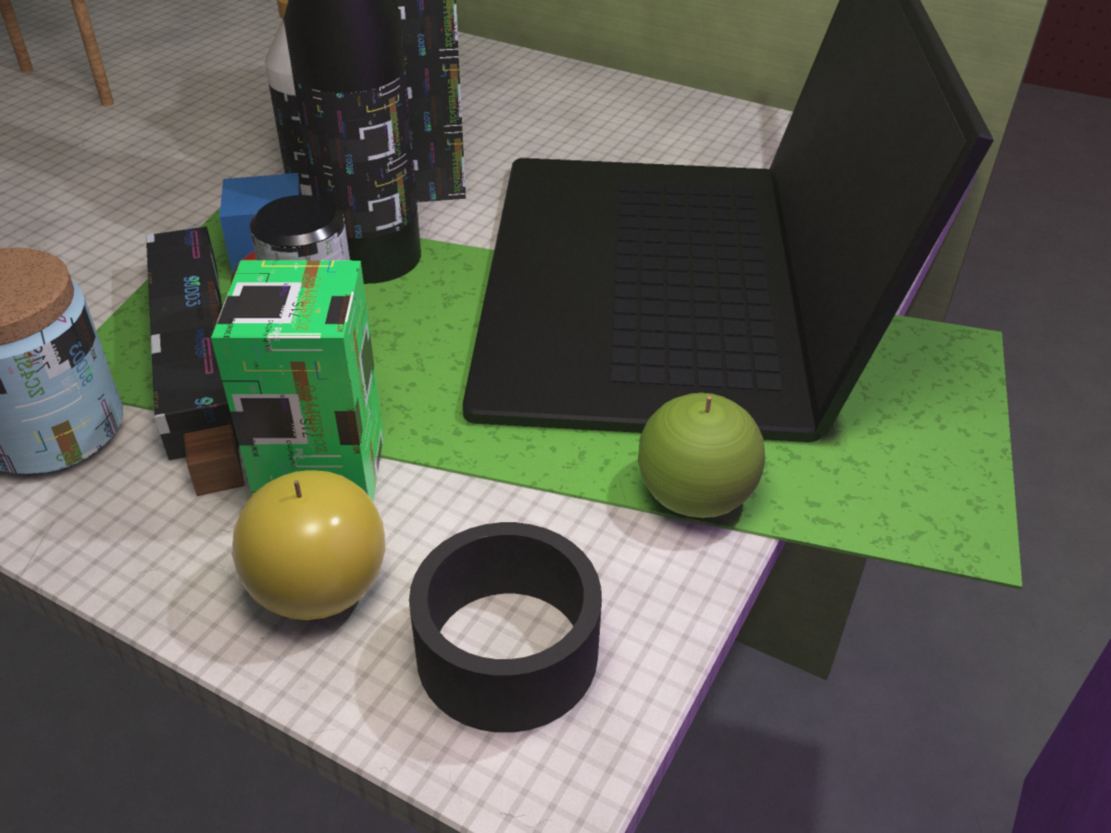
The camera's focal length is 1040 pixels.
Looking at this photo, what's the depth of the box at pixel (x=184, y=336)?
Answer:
~0.666 m
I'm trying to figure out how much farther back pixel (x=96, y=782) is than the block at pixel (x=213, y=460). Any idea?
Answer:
~0.796 m
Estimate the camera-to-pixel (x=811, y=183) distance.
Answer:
~0.763 m
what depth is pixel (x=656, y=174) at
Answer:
~0.882 m
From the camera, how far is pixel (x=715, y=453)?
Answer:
~0.560 m
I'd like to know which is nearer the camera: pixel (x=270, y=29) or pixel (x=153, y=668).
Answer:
pixel (x=153, y=668)
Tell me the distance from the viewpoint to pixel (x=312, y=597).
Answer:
~0.511 m
